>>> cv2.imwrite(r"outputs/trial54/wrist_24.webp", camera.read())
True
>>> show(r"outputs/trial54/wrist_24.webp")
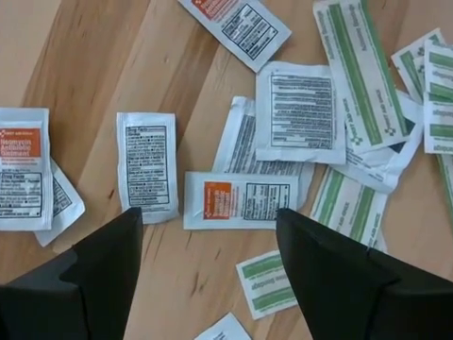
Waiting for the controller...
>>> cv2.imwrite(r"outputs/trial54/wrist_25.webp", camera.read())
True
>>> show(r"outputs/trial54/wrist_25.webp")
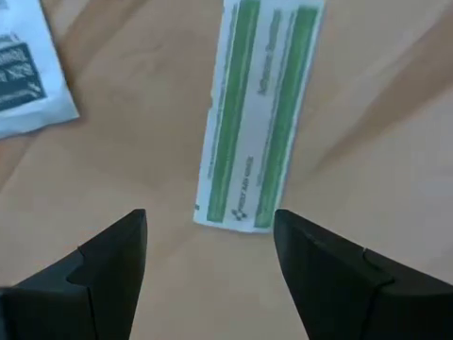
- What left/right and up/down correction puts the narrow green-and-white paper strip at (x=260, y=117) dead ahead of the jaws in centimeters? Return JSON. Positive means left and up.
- {"left_cm": -1.8, "up_cm": 3.5}
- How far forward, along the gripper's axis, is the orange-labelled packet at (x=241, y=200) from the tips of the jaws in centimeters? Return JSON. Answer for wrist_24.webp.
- {"value_cm": 6.0}
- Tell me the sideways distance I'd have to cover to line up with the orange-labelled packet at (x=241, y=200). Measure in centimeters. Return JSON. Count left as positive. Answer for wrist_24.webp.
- {"left_cm": -2.1}
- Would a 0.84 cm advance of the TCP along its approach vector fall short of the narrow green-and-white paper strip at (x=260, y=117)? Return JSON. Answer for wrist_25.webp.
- {"value": true}
